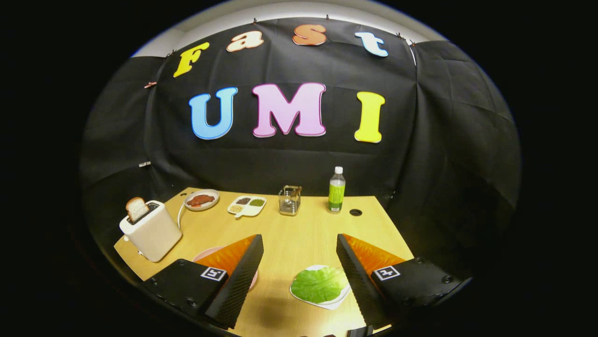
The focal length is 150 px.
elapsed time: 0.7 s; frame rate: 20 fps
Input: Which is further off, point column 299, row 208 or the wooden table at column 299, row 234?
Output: Point column 299, row 208
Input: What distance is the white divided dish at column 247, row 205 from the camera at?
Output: About 25.1 in
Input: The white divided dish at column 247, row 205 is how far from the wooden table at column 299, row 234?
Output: About 11.4 in
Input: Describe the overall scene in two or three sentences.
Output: A gripper with two orange-and-black fingers reaches over a light wooden table set with food items and kitchen things. Behind the table hangs black fabric decorated with large colourful letters.
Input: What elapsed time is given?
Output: 0.7 s
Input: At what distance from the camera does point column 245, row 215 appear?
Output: About 22.7 in
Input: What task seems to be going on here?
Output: Preparing food, perhaps a sandwich
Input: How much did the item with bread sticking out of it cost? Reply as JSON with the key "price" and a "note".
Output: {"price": null, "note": "The photo doesn't show what it cost."}
